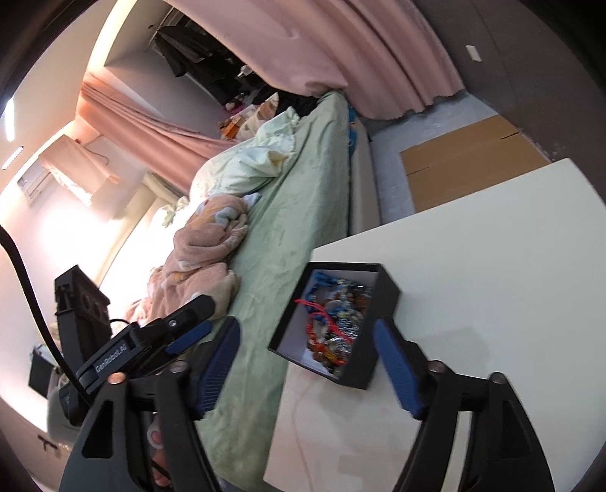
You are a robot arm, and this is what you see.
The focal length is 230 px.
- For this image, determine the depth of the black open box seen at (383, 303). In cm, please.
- Roughly 20.9 cm.
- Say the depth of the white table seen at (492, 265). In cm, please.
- Roughly 17.5 cm.
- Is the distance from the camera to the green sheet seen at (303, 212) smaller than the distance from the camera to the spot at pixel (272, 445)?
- Nope.
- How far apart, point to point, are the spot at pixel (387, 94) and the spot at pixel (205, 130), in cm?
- Roughly 161.7 cm.
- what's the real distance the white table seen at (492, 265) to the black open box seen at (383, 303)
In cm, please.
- Roughly 12.1 cm.
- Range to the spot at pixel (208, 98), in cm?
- Roughly 192.7 cm.
